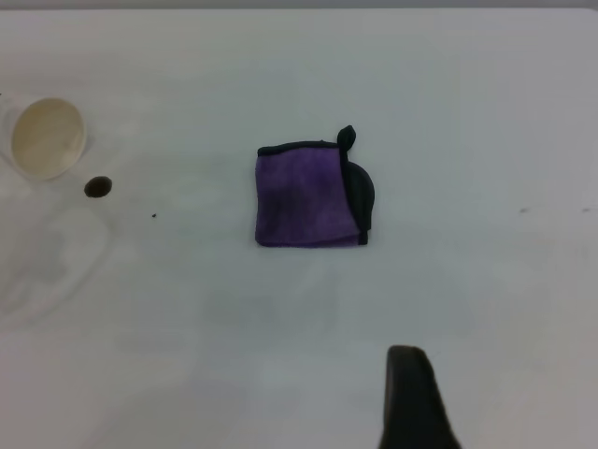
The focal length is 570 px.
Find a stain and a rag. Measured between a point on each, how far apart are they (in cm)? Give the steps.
Stain: at (96, 187), depth ≈ 60.8 cm
Rag: at (308, 197), depth ≈ 57.7 cm
Gap in the image plane ≈ 22.5 cm
Depth gap = 60.8 - 57.7 = 3.1 cm
Total distance = √(gap in the image plane² + depth gap²) = √(22.5² + 3.1²) = 22.7 cm
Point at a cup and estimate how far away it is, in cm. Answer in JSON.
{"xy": [47, 139], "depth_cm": 63.3}
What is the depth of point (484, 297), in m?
0.518
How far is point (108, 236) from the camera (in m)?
0.573
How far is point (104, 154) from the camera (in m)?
0.633
